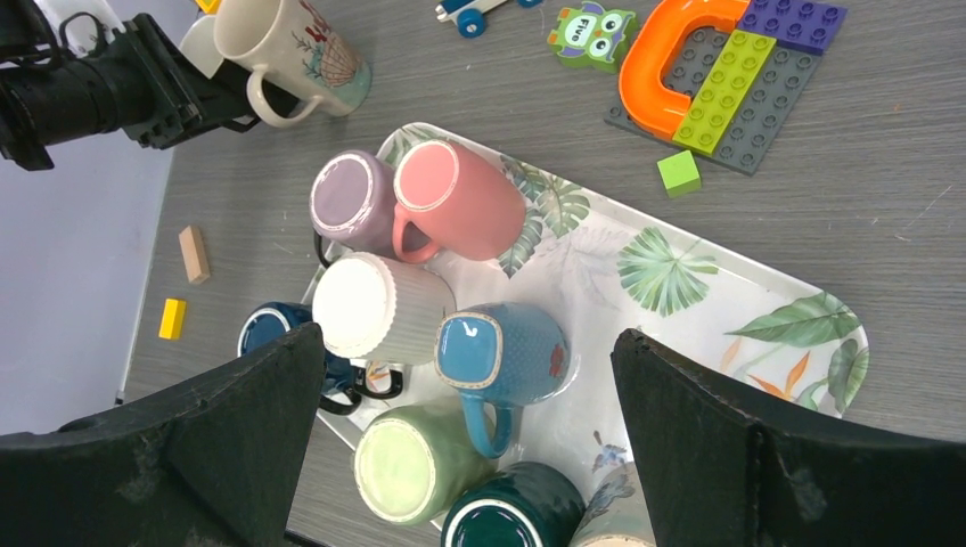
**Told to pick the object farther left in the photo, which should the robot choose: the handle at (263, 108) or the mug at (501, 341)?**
The handle.

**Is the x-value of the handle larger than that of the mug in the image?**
No.

